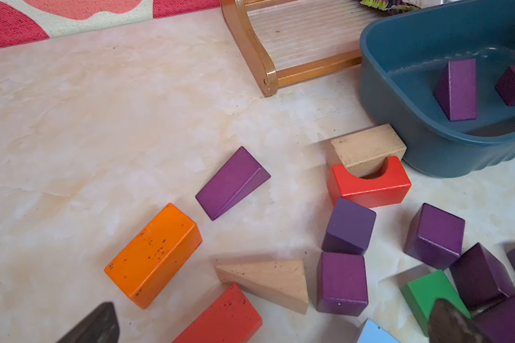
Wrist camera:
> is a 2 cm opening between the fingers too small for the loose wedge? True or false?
true
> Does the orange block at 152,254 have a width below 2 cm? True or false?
false
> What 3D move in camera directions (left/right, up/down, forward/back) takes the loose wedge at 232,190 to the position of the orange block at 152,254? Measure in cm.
left by 4.8 / down by 3.3 / back by 4.9
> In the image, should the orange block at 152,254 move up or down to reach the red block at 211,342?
down
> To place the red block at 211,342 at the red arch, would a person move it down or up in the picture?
up
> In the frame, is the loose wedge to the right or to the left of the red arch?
left
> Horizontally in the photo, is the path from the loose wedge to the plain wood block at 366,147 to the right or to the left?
right
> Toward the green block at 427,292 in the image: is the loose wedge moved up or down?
down
